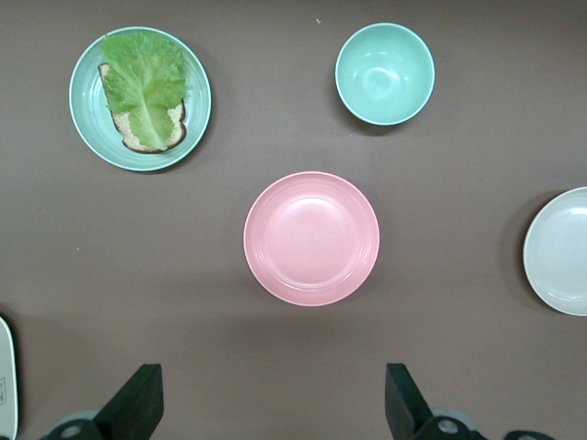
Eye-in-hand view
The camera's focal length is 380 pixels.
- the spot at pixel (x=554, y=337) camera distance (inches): 22.9
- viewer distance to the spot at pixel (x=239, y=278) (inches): 22.8
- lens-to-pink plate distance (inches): 22.5
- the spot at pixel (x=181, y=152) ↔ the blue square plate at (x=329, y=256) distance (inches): Not in this picture.
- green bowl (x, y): (x=384, y=71)
